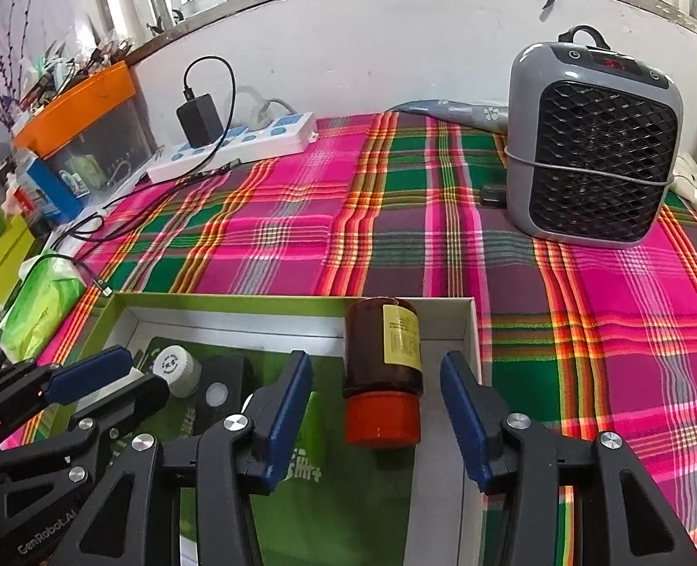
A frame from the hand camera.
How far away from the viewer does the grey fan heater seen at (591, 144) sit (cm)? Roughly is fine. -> I'd estimate 13 cm.
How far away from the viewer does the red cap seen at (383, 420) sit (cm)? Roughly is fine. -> I'd estimate 10 cm.
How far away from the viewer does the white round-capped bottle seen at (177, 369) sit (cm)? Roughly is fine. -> I'd estimate 16 cm.
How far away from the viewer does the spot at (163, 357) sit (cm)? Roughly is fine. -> I'd estimate 17 cm.
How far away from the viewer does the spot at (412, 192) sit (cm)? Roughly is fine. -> I'd estimate 26 cm.
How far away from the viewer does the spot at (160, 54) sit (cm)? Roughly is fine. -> I'd estimate 39 cm.
